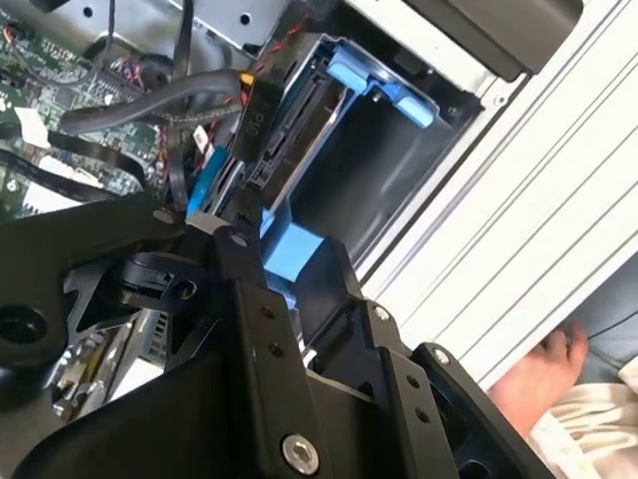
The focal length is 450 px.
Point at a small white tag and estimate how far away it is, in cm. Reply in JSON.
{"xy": [33, 125], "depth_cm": 21.2}
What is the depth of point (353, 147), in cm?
28.4
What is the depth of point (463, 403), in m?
0.104
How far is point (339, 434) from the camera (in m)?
0.080
